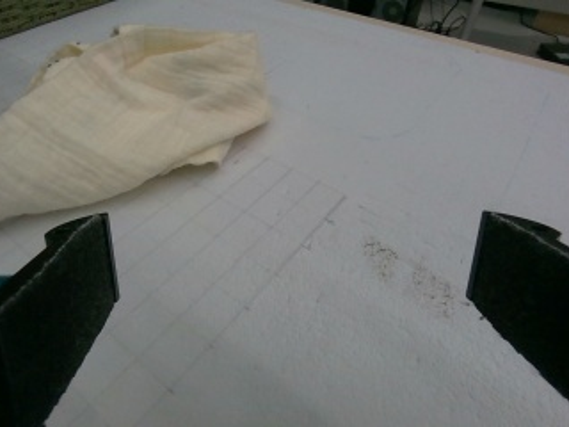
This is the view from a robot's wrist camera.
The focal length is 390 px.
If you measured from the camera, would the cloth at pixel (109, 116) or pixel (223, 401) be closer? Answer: pixel (223, 401)
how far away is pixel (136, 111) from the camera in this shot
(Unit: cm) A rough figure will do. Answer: 23
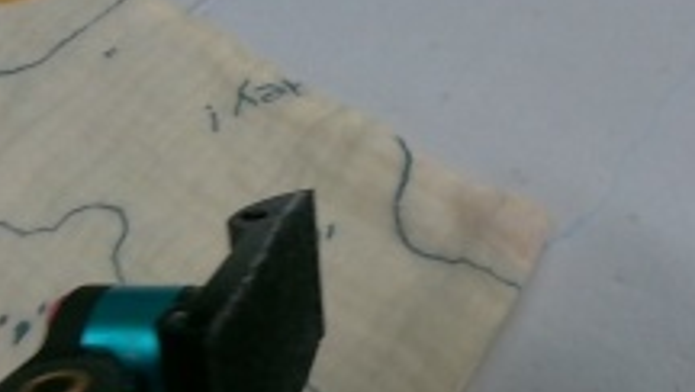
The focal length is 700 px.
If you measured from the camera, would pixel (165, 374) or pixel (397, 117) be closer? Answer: pixel (165, 374)
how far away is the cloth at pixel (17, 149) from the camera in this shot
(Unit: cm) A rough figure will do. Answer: 20
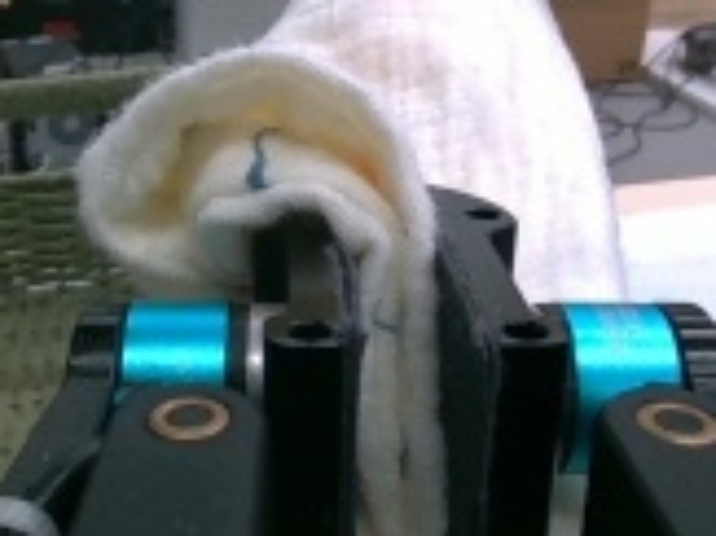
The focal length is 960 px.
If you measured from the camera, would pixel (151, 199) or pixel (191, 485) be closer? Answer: pixel (191, 485)
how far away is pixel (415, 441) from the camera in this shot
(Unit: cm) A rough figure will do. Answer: 9
